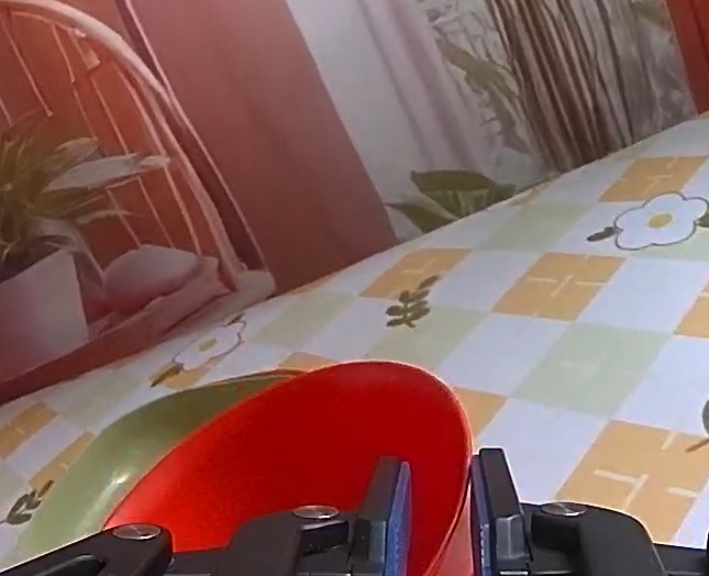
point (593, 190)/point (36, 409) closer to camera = Point (593, 190).
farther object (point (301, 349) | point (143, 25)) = Point (143, 25).
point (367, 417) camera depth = 19.6 cm.
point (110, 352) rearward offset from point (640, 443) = 40.5 cm.
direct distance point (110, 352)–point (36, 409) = 12.2 cm.
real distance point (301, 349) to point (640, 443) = 24.0 cm.
